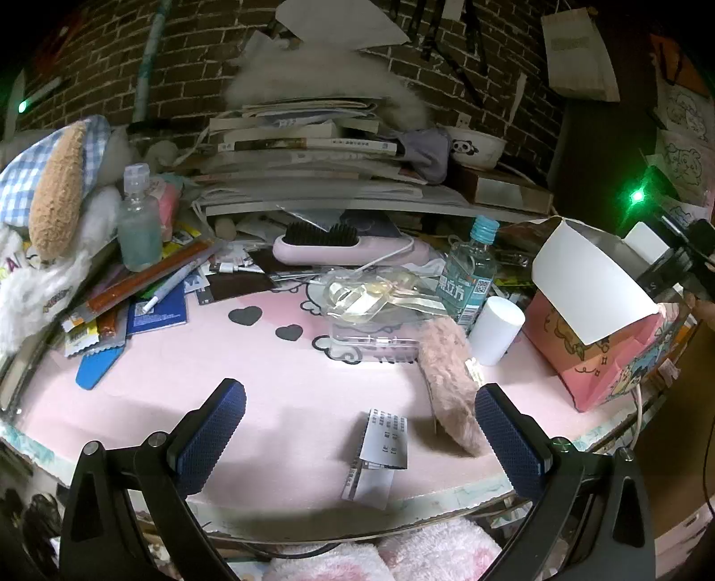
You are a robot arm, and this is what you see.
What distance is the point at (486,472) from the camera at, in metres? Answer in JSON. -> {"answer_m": 0.141}
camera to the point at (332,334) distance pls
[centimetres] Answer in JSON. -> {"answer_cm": 19.1}
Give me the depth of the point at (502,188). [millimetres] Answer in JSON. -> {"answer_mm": 347}
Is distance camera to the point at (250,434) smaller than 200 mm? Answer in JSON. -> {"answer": true}
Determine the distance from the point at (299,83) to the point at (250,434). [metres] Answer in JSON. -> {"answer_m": 0.469}
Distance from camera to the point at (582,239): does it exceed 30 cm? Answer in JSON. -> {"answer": false}
